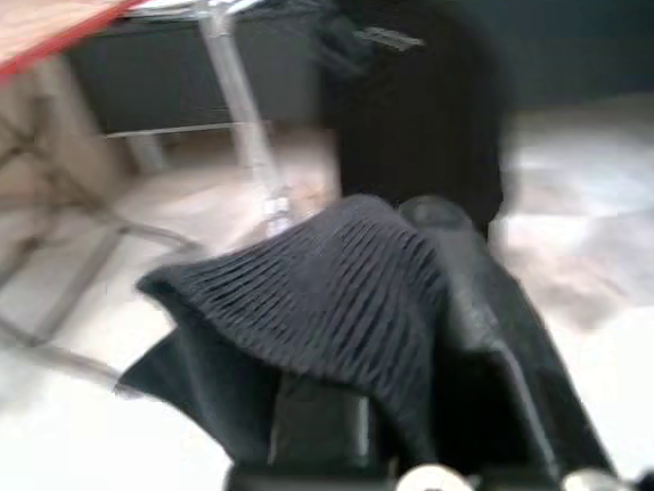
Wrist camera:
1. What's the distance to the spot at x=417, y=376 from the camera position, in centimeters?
8.1 centimeters
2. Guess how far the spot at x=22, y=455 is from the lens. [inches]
36.3 inches
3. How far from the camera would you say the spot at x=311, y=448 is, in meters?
0.066 meters
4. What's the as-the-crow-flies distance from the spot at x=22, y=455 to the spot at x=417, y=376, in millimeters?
1119 millimeters
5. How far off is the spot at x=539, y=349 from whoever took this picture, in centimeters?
8.1 centimeters
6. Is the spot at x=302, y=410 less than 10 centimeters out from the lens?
yes
